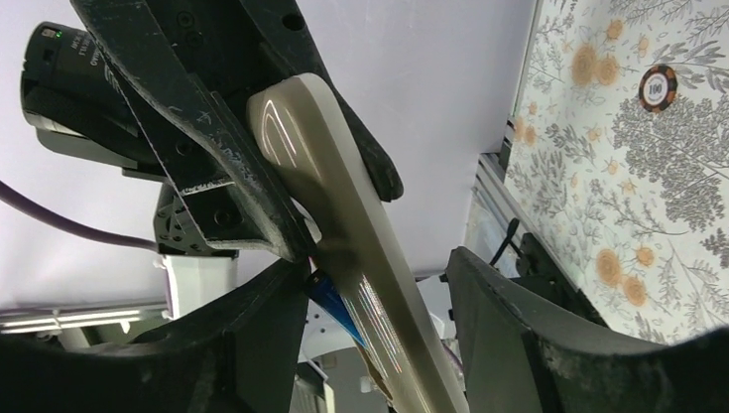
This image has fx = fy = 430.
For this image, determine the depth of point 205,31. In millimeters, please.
167 millimeters
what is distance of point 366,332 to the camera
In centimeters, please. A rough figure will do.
14 centimeters
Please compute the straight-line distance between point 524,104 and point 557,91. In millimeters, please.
86 millimeters
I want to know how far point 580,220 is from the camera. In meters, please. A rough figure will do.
0.48 meters
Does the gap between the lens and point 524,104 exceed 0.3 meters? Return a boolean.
true
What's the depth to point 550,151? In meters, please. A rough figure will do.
0.54 meters
